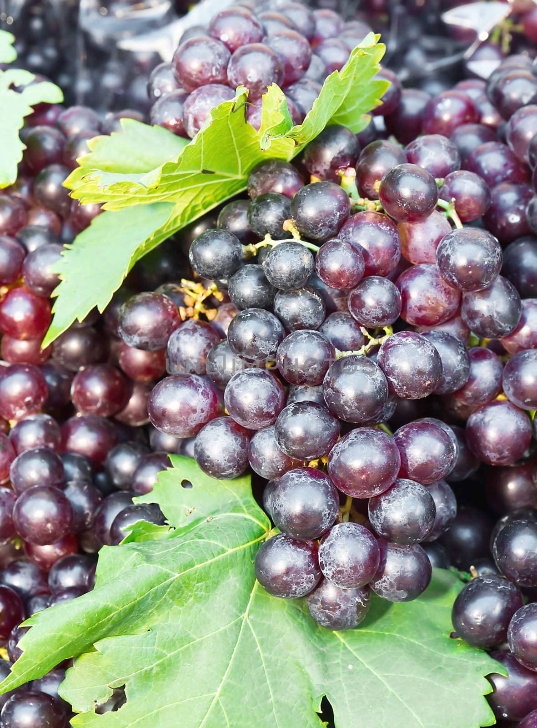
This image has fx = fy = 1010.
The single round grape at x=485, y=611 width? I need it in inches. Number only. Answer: 0.8
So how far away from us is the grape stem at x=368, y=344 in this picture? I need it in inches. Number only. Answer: 10.8
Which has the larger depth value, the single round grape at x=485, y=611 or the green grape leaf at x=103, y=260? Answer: green grape leaf
